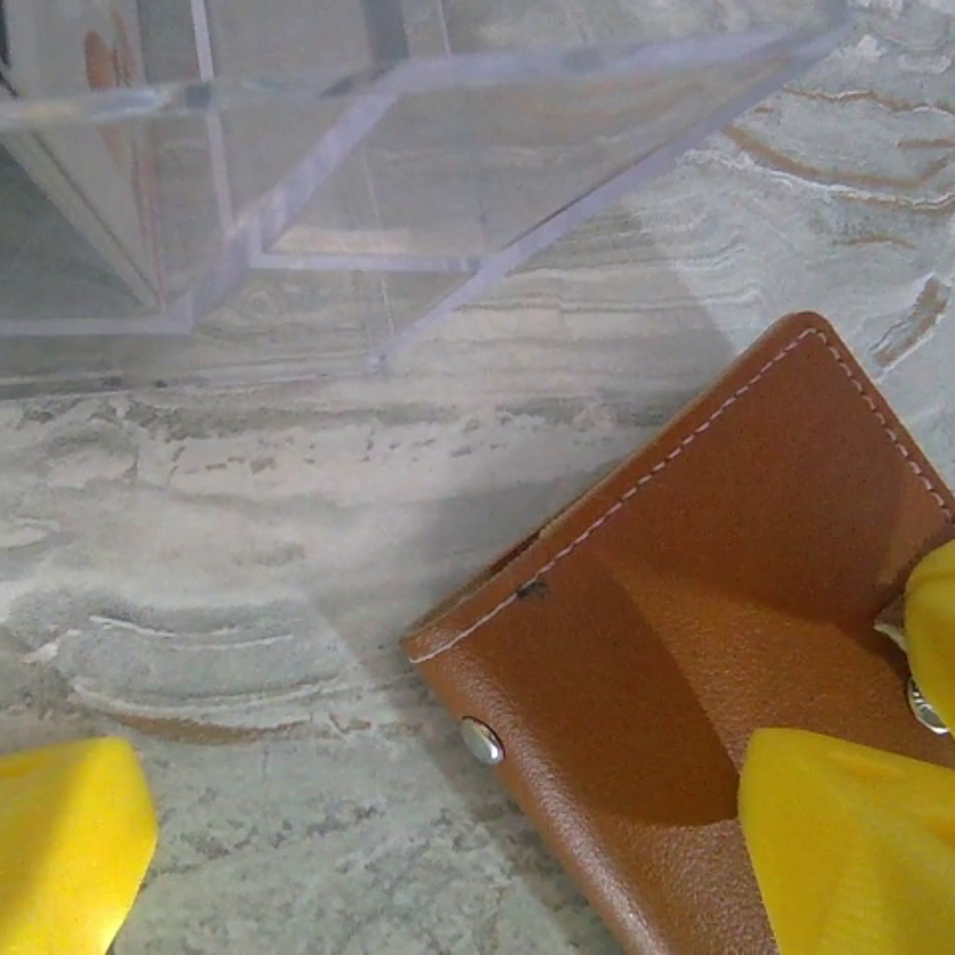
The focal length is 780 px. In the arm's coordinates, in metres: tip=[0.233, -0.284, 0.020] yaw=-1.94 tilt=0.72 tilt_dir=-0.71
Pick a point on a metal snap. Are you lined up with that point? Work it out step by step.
Metal snap: at (480, 743)
Spot straight below the gripper: (410, 763)
Offset right in the picture ≈ 0.005 m
Offset up in the picture ≈ 0.003 m
Picture right, in the arm's axes = (cos(yaw), sin(yaw)) = (cos(-1.94), sin(-1.94)) = (-0.361, -0.933)
Picture up, in the arm's axes = (-sin(yaw), cos(yaw)) = (0.933, -0.361)
Move = offset right * picture right + offset up * picture up = 0.005 * (-0.361, -0.933) + 0.003 * (0.933, -0.361) = (0.001, -0.006) m
New position = tip + move = (0.233, -0.284) + (0.001, -0.006) = (0.234, -0.290) m
Length of the move = sqrt(0.001^2 + (-0.006)^2) = 0.006 m
Lined up (within 0.02 m)? 0.006 < 0.02, so yes
